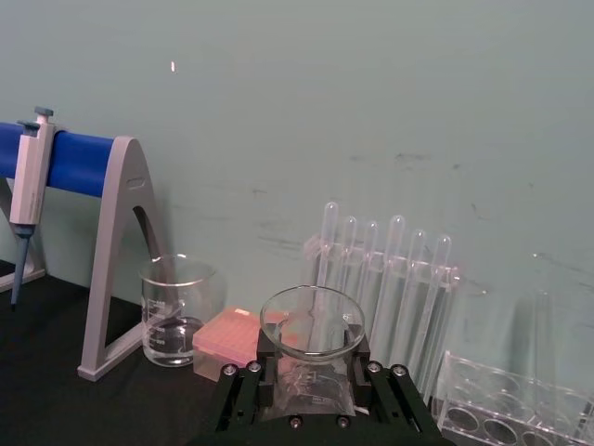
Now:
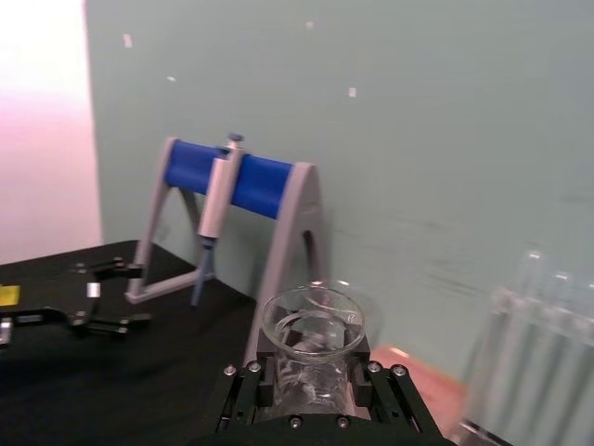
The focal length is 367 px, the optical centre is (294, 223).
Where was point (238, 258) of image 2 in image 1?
[71, 249]
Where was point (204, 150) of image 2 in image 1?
[7, 128]
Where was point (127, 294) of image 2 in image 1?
out of view
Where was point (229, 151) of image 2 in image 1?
[38, 128]
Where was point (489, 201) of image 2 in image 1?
[298, 165]
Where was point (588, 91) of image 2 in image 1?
[356, 72]
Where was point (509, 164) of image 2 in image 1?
[309, 133]
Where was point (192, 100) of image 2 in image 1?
out of view
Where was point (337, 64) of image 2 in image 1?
[154, 39]
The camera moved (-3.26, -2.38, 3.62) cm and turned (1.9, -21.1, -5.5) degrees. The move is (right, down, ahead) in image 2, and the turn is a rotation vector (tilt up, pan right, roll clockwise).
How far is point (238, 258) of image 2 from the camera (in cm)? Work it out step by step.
In image 1: (71, 249)
Lens distortion: small
With the camera's turn undone = (71, 249) rotated by (-1.9, 21.1, 5.5) degrees = (226, 244)
Shift in y = 244 − 258 = -14 px
Pixels from centre = 244 − 223 = 21 px
Depth = (focal length × move down − pixels from centre × move ahead) ÷ shift = (367 × (-2.38) − 21 × 3.62) ÷ (-14) = (-873.46 − 76.02) ÷ (-14) = -949.48 ÷ (-14) = 67.8 cm
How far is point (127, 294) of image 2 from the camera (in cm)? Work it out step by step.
In image 1: out of view, so can't triangulate
Depth ≈ 61.4 cm
